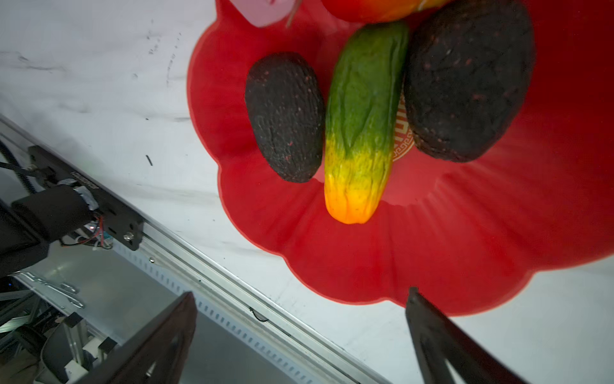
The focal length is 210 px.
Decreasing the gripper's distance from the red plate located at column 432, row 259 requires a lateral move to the right.
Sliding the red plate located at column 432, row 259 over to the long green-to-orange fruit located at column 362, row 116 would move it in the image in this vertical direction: up.
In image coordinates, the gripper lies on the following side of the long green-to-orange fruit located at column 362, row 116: left.
